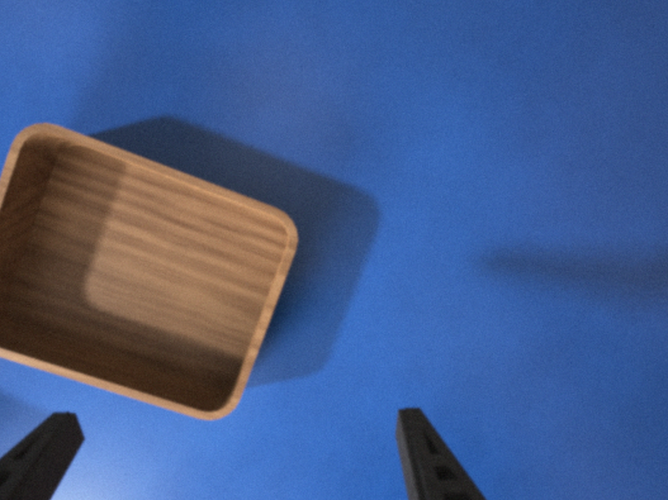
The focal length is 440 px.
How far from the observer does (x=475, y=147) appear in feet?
0.826

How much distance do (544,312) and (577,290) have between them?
24 mm

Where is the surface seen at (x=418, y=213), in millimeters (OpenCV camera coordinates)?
(48, -21, 250)

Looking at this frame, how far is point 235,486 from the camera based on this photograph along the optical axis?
24.5 centimetres

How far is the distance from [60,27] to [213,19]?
7.7cm

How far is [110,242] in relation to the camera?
226 mm

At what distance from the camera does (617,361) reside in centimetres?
27.0

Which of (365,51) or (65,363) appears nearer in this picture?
(65,363)

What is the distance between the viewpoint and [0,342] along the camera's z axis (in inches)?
7.80

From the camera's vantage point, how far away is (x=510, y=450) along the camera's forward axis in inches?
10.42

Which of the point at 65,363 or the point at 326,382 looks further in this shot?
the point at 326,382

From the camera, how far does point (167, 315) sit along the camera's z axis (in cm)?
23.2

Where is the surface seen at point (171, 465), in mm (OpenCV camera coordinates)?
(-92, 121, 240)

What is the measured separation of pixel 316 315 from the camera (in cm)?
24.5

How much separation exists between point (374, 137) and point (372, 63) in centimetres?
3.9

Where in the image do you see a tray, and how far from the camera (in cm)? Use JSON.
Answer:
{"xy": [124, 274], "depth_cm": 22.8}

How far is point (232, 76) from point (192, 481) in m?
0.226
